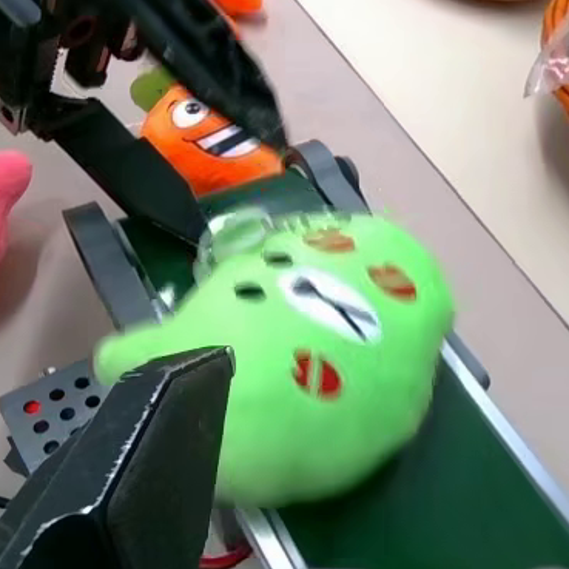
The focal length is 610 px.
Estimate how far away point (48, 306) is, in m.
0.28
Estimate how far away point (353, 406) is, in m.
0.18
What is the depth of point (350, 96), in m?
0.41
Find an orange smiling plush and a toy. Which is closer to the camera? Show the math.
Orange smiling plush: pixel (210, 151), depth ≈ 30.1 cm
Toy: pixel (330, 312), depth ≈ 18.3 cm
Depths: 18.3 < 30.1
Answer: toy
